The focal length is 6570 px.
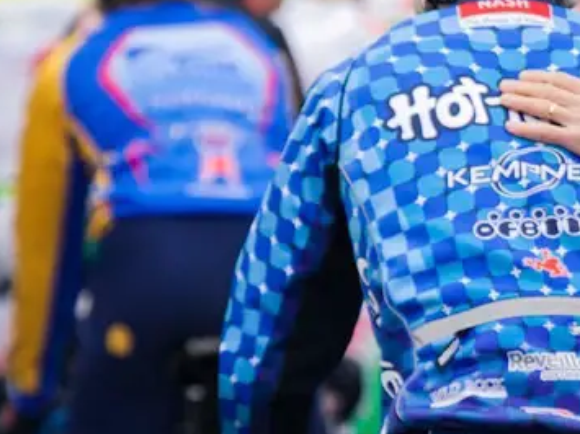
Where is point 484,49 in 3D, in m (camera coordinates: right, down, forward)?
(0.27, -0.23, 8.98)

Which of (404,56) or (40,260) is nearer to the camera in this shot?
(404,56)

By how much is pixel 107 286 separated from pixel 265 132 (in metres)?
0.57

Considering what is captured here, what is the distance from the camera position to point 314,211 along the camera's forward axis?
923 centimetres

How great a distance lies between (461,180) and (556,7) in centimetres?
51

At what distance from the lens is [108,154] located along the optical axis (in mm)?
13328

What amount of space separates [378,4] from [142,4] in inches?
263

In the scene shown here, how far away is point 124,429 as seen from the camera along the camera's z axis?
13140 millimetres

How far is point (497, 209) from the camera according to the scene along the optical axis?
876cm

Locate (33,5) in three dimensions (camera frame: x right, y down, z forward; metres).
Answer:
(-0.90, -0.74, 23.17)

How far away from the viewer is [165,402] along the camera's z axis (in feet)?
43.4

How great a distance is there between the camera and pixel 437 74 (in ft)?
29.4

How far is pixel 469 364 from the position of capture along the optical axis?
8.71 m

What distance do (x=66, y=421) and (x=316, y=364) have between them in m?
3.91

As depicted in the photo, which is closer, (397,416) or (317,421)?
(397,416)

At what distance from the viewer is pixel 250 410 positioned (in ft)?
31.1

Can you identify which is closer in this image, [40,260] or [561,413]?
[561,413]

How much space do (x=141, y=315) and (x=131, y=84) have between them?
1.65ft

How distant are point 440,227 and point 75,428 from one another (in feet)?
14.7

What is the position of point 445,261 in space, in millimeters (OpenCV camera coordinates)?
(207, 60, 8779)

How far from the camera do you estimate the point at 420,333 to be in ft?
28.9
